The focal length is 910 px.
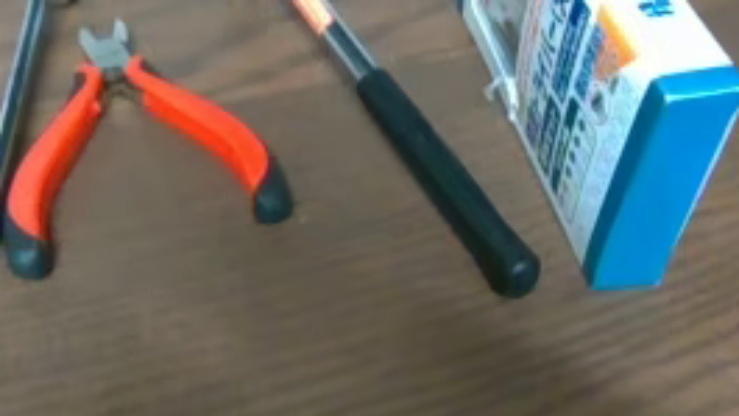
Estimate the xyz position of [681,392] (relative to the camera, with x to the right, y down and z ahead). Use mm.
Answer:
(80, 47, 242)

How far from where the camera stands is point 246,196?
27.5cm

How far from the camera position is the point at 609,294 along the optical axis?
0.260 metres

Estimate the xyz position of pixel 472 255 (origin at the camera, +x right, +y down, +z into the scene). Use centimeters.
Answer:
(2.9, 1.3, 26.6)

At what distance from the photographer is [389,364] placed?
0.795 ft

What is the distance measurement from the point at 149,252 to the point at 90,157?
0.143 ft

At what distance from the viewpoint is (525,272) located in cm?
25.1

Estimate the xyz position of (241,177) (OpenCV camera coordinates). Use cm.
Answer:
(-4.0, -1.0, 27.9)

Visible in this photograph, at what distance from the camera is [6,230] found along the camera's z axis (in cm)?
25.1

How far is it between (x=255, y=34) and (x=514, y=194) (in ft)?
0.366

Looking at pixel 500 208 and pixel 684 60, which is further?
pixel 500 208

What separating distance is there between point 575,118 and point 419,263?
0.060 m

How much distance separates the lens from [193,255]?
26.0 cm

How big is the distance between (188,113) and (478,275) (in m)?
0.103

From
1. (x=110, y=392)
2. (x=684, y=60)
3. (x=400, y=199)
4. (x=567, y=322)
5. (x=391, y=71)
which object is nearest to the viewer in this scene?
(x=684, y=60)

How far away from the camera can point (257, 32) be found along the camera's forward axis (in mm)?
324

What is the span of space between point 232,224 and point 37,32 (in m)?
0.110

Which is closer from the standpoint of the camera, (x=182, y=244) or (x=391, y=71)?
(x=182, y=244)

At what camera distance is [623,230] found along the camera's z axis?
0.241m

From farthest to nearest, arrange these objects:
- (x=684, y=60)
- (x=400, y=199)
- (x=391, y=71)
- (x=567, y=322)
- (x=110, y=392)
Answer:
(x=391, y=71)
(x=400, y=199)
(x=567, y=322)
(x=110, y=392)
(x=684, y=60)

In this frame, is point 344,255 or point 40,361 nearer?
point 40,361

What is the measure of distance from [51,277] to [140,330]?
0.032 m

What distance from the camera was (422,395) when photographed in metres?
0.237
